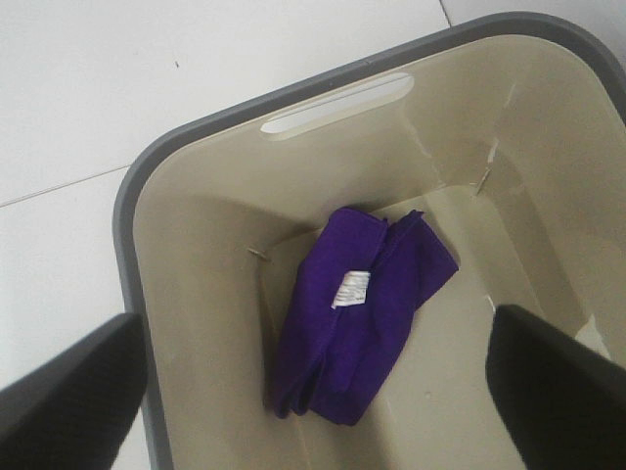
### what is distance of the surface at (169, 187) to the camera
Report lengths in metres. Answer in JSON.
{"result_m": 0.280}

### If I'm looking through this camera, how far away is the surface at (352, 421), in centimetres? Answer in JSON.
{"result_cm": 37.1}

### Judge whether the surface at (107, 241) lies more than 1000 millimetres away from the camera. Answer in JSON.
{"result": false}

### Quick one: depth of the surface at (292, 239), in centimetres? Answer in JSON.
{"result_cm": 42.3}

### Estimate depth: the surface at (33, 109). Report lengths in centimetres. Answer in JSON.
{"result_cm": 51.0}

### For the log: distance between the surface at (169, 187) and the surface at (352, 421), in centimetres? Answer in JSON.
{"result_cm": 22.4}

